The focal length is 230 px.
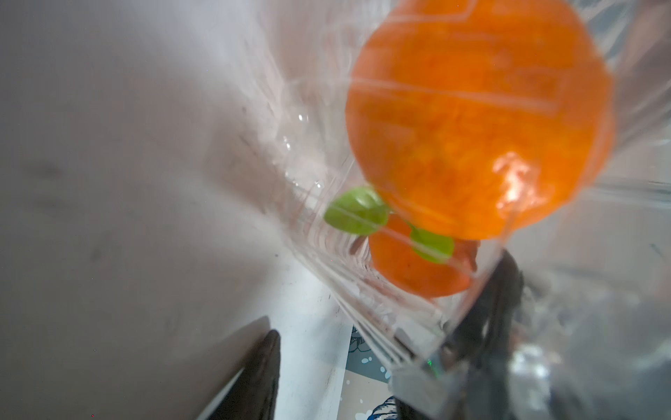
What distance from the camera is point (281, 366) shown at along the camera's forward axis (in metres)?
0.113

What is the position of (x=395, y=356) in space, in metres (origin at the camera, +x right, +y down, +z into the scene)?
(0.023, 0.053, 0.087)

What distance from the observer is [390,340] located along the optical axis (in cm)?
9.7

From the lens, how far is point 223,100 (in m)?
0.051

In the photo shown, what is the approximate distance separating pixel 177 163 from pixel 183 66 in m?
0.017

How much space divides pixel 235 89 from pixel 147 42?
0.017 m

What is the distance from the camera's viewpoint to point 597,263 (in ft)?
1.592

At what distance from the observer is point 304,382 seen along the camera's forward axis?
161mm

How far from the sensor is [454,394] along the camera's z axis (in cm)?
11.0

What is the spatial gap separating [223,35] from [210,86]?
0.39 inches

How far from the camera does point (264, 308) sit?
8.8 centimetres

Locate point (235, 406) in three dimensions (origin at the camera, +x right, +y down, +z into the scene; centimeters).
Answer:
(-2.5, 4.8, 6.0)

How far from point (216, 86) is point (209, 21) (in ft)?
0.035

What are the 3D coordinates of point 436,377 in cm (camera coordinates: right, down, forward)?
(5.2, 8.1, 11.9)

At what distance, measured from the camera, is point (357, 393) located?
52.8cm

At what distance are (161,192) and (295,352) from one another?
0.118 metres

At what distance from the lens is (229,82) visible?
0.051m
